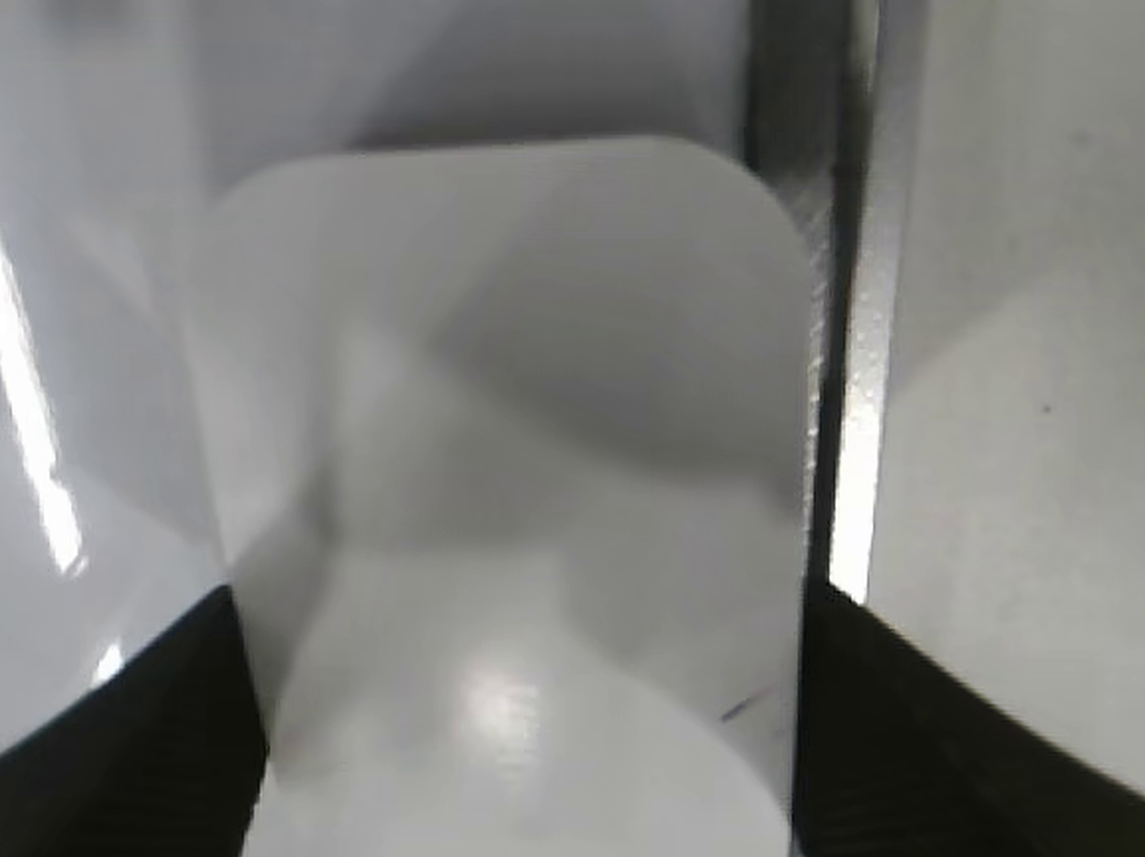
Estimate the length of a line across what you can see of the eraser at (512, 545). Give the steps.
Actual size ≈ 5.8 cm
Edges: (237, 545), (804, 545)
Apparent size = 804 − 237 = 567 px
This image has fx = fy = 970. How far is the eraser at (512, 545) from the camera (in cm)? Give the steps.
Depth = focal length × actual size ÷ apparent size = 970 × 5.8 ÷ 567 = 9.9 cm
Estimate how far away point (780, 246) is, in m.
0.088
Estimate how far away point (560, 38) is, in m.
0.112
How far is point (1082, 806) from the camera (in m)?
0.073
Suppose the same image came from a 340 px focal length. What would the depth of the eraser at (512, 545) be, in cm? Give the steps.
Depth = focal length × actual size ÷ apparent size = 340 × 5.8 ÷ 567 = 3.5 cm
